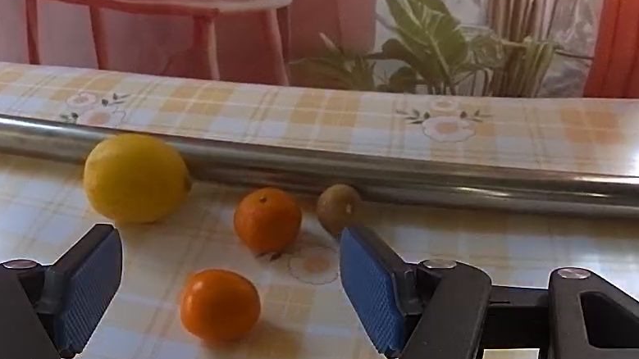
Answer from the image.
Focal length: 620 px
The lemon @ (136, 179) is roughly 6.4 cm across.
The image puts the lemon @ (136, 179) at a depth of 34.7 cm.
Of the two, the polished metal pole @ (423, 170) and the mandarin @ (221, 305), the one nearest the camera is the mandarin.
